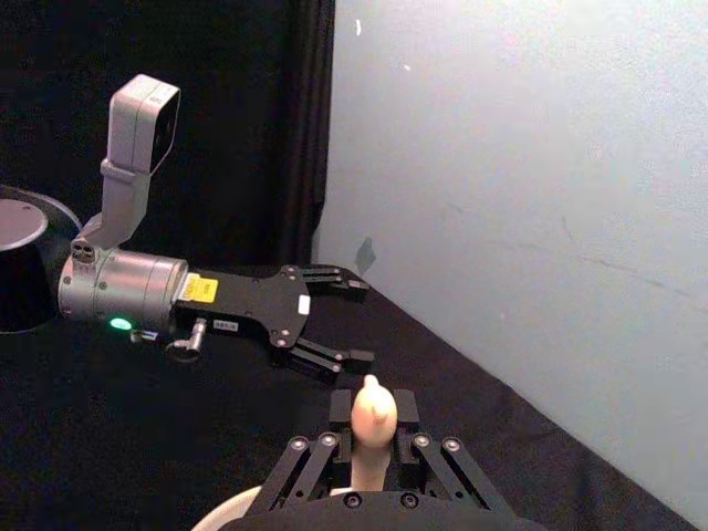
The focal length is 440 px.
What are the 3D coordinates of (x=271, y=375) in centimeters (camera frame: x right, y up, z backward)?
(-8.9, -12.3, -48.7)

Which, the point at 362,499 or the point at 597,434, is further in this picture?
the point at 597,434

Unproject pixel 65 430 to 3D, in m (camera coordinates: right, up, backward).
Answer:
(-0.243, -0.141, -0.368)

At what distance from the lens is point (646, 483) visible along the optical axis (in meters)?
0.385

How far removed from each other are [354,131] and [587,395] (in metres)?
0.601

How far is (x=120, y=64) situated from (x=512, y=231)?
71.3 centimetres

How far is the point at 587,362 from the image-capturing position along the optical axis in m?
0.432

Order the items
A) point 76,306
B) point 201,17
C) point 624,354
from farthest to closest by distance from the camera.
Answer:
point 201,17 → point 624,354 → point 76,306

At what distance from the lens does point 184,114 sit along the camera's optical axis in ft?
2.697

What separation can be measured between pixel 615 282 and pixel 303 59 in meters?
0.722

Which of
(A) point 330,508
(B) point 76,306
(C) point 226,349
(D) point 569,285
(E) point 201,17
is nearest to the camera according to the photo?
(A) point 330,508

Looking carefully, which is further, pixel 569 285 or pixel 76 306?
pixel 569 285

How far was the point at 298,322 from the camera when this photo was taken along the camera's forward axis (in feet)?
1.050

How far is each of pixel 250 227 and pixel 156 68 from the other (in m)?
0.347

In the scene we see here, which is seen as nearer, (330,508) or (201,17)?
(330,508)

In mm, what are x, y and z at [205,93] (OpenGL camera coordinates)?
(-280, 330, -829)

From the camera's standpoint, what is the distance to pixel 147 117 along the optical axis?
0.718 ft

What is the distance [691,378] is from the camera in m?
0.353

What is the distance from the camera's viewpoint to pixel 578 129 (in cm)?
43.2

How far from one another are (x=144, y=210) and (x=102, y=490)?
8.24 inches

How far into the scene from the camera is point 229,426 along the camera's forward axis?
0.404 metres

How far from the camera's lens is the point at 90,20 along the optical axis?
717 millimetres

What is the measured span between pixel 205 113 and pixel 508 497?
80.0 centimetres
